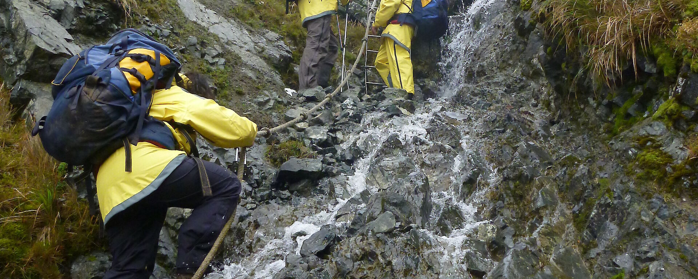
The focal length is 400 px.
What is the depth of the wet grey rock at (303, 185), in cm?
528.9
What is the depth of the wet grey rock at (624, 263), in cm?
307.2
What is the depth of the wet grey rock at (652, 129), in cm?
356.1
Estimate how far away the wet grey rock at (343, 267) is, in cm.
347.3
